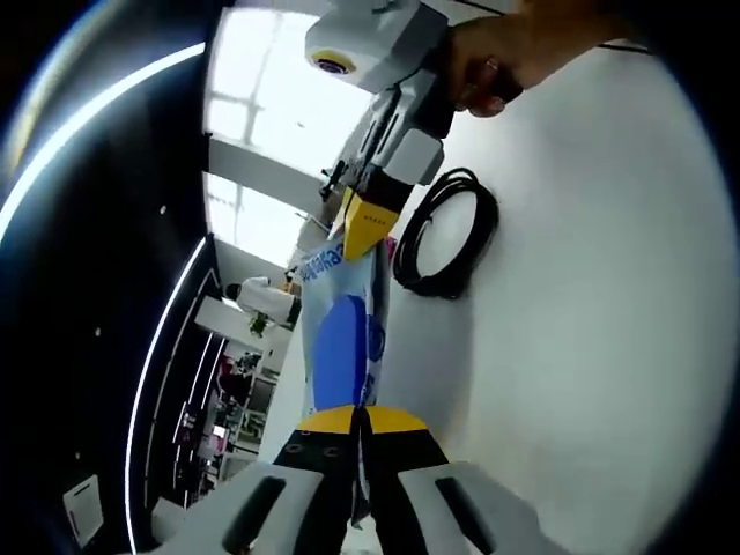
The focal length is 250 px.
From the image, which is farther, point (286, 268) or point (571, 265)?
point (286, 268)

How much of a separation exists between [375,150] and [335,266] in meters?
0.092

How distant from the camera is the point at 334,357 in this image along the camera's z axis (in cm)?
16.0

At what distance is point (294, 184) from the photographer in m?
2.613

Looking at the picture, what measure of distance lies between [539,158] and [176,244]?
418.0 cm

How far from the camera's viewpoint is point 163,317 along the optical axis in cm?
282.8

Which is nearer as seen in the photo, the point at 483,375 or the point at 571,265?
the point at 571,265

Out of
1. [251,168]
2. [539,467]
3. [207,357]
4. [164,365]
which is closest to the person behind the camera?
[539,467]

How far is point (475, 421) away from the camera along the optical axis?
0.386 feet

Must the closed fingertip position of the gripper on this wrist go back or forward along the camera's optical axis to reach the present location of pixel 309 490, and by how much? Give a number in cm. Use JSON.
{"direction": "back", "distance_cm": 7.6}

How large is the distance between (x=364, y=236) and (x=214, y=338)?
17.959 ft

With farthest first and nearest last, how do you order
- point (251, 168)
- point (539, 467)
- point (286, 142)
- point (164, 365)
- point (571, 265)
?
point (164, 365) → point (251, 168) → point (286, 142) → point (571, 265) → point (539, 467)

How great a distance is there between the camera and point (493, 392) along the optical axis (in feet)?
0.384

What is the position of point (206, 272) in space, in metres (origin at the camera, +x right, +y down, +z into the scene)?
(-3.296, -0.416, 4.249)

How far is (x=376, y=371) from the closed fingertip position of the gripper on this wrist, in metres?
0.014

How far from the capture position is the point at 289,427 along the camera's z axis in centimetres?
48.2

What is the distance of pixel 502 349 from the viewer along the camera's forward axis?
0.124 metres

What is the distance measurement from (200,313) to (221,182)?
114.24 inches

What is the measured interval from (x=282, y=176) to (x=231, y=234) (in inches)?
75.09

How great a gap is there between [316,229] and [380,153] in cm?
248.1

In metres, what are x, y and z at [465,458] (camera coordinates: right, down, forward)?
(0.057, 0.095, 0.109)

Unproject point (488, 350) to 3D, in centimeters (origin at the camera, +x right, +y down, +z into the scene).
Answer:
(7.4, 3.5, 13.3)

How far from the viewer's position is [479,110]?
0.350ft

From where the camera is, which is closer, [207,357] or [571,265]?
[571,265]

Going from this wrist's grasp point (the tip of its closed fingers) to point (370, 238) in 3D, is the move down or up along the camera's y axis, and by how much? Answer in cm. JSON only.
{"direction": "up", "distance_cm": 8.4}

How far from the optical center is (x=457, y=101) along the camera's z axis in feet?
0.331

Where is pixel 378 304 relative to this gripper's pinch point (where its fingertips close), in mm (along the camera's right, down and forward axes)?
(10, -43, 29)
